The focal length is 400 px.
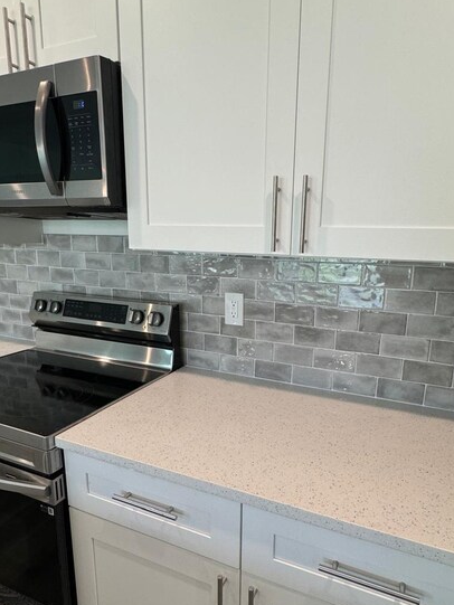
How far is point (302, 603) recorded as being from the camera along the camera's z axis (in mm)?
822

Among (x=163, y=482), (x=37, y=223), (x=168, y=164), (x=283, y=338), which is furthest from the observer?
(x=37, y=223)

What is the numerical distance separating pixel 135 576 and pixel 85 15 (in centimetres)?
157

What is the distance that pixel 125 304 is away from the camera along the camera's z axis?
1.61m

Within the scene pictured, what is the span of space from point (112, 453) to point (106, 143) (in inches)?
32.9

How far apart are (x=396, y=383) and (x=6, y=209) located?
4.86 feet

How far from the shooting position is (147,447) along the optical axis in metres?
1.00

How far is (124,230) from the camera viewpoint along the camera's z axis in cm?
164

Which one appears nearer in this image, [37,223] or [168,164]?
[168,164]

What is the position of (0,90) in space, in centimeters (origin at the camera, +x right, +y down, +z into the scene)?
(-68, -64, 126)

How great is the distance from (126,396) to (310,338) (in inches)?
25.5

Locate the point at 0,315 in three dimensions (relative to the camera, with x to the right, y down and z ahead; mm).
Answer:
(-1164, 75, 2119)

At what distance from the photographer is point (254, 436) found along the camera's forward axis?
41.2 inches

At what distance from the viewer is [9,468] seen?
1123 millimetres

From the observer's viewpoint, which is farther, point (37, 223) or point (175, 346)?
point (37, 223)

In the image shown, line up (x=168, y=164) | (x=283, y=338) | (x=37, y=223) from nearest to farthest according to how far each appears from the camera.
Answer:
(x=168, y=164) < (x=283, y=338) < (x=37, y=223)

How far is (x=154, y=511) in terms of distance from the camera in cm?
97

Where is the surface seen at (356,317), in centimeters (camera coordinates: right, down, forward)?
(42, 5, 126)

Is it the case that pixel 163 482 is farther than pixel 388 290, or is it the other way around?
pixel 388 290

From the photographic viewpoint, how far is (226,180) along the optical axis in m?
1.07

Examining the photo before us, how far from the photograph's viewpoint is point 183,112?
3.60ft

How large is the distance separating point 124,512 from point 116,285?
941 mm

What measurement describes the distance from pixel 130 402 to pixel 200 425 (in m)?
0.29
